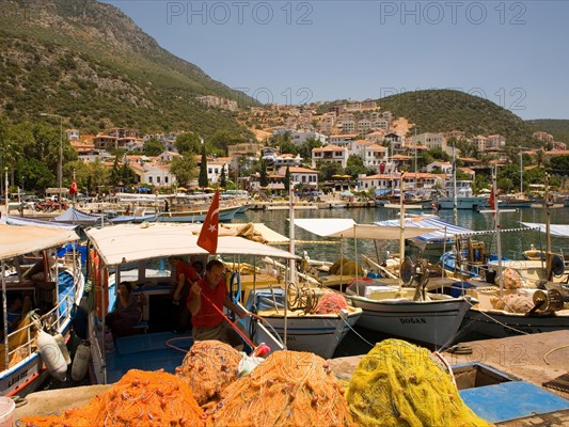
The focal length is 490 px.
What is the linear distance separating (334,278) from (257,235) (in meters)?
4.27

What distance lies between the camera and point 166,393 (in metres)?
3.93

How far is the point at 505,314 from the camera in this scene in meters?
13.3

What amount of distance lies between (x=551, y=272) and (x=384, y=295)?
6.59m

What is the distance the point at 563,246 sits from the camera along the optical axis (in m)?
38.3

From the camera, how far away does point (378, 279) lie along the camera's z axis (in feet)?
55.2

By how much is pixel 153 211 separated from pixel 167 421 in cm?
5348

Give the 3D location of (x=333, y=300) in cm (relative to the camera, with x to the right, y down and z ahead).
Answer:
(120, 213, 1197)

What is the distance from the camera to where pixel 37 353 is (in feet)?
28.0

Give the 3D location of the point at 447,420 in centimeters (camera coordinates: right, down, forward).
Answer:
(136, 173, 412)

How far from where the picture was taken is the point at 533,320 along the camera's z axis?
42.5 ft

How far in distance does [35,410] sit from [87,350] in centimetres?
406

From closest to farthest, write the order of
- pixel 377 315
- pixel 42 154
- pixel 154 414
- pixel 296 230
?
pixel 154 414, pixel 377 315, pixel 296 230, pixel 42 154

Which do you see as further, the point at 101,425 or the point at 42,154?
the point at 42,154

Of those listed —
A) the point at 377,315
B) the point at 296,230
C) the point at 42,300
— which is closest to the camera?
the point at 42,300

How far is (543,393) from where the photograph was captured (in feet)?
20.1

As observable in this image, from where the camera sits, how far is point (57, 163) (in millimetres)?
75800

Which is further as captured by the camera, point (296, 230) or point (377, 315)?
point (296, 230)

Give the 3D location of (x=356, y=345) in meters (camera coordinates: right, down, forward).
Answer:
(2.06, 3.81, 14.18)

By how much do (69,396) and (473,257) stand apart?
66.7 ft

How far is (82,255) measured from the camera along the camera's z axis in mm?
19348

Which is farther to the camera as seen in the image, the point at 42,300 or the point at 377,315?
the point at 377,315

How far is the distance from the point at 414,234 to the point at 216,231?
36.1 feet
